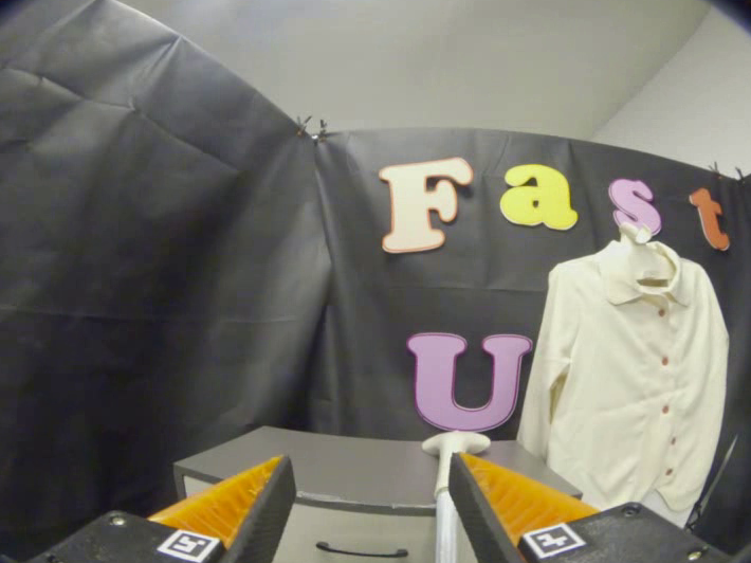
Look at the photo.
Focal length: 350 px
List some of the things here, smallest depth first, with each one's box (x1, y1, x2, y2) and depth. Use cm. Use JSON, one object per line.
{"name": "cream button-up shirt", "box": [517, 241, 729, 522], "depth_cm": 45.4}
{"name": "white clothes hanger", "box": [619, 222, 676, 287], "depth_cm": 52.0}
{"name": "purple letter s", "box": [609, 179, 661, 235], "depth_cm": 87.4}
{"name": "purple letter U", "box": [407, 333, 532, 432], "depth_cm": 89.3}
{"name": "yellow letter a", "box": [500, 164, 579, 231], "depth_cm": 91.2}
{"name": "beige letter F", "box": [379, 158, 473, 253], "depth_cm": 94.0}

